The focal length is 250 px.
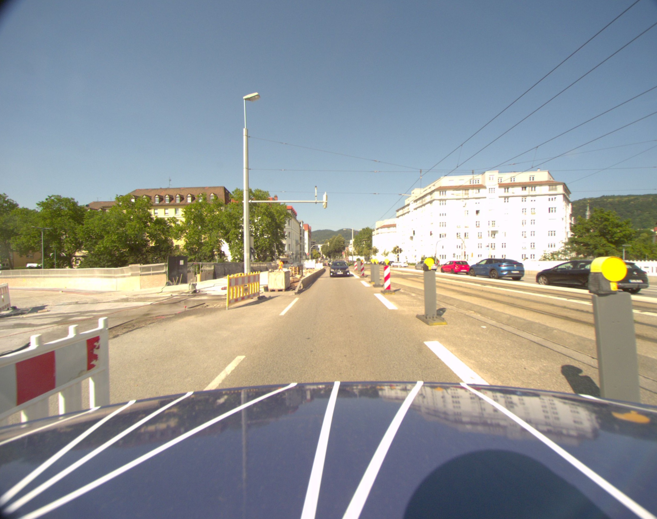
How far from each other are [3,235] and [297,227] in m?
62.8

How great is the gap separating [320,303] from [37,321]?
31.5ft

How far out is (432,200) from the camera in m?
64.4

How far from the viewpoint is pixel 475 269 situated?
1939 centimetres

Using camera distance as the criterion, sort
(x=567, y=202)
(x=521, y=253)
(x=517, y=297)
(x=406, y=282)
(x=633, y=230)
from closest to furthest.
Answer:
(x=517, y=297) < (x=406, y=282) < (x=633, y=230) < (x=521, y=253) < (x=567, y=202)

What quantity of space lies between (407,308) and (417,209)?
73.3 metres

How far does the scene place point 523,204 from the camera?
58083 mm

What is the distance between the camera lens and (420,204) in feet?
236

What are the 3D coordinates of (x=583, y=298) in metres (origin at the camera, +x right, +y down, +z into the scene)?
(9.24, 1.41, 8.49)

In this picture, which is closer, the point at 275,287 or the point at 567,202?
the point at 275,287

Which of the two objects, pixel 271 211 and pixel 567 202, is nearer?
pixel 271 211

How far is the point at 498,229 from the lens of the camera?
5864cm

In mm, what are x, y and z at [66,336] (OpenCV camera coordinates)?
(-6794, 2009, 6653)

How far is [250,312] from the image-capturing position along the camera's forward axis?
26.5 ft

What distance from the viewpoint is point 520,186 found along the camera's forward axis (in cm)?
5815

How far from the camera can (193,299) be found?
11.9 m

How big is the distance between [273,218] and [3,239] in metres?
57.4

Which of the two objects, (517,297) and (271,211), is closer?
(517,297)

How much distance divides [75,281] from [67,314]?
1699 cm

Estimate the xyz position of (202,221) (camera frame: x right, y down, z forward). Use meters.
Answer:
(-25.22, -7.64, 50.36)

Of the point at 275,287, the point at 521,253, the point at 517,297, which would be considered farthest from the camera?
the point at 521,253

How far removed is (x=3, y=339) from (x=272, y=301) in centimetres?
705

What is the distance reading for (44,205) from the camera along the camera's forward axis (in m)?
53.0
